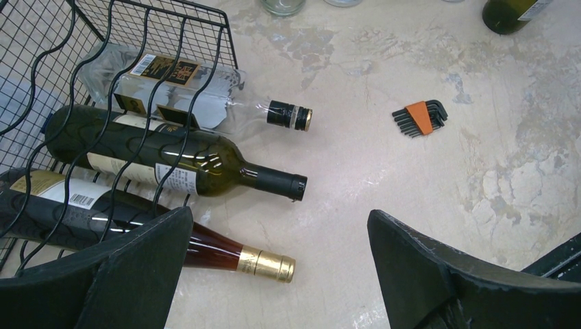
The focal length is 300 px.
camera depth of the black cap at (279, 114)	355 mm
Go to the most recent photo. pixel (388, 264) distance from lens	118 mm
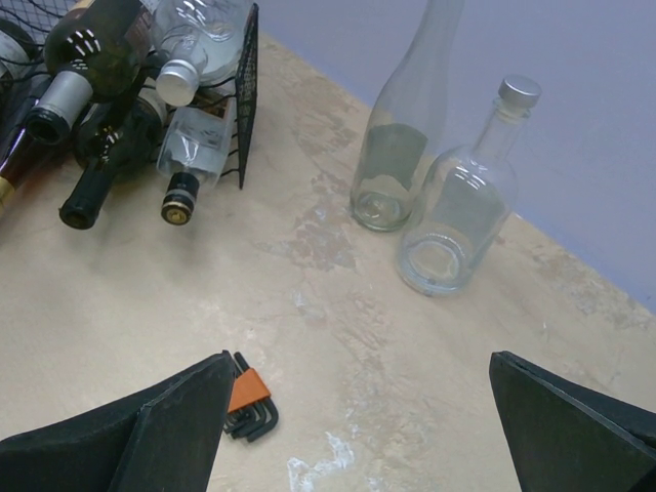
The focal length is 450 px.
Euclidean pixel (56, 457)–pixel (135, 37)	485 mm
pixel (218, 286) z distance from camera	469 mm
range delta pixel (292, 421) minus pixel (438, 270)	-88 mm
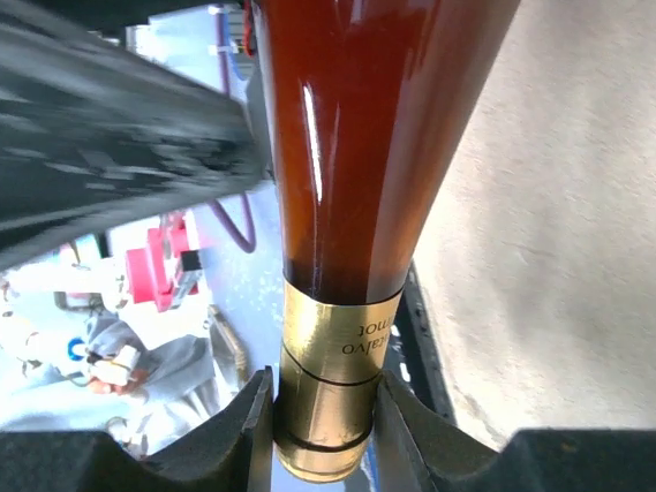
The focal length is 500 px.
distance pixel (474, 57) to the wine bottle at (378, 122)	19 mm
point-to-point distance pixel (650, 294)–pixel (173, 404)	1080 mm
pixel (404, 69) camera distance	82 mm
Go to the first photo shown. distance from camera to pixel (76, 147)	325 mm
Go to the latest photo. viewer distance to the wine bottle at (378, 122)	87 mm
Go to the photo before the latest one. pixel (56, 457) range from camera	64 mm
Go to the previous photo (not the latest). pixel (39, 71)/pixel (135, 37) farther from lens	Pixel (39, 71)
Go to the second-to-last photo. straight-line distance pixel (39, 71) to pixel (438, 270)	509 mm
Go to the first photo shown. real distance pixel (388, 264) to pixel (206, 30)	456 mm
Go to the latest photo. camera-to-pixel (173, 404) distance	1066 mm
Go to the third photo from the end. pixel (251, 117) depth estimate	362 mm
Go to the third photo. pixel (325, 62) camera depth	82 mm
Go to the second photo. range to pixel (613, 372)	463 mm
